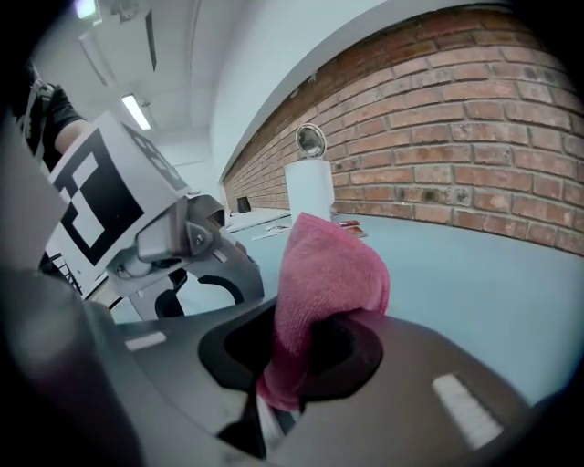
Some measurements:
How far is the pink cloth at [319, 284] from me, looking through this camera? 8.2 centimeters
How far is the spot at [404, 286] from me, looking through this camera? 15.0 centimeters
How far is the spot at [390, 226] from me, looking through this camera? 35.2 centimeters
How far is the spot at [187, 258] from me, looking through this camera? 7.7 centimeters
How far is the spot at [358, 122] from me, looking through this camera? 39.5 centimeters
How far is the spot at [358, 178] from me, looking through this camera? 47.6 centimeters
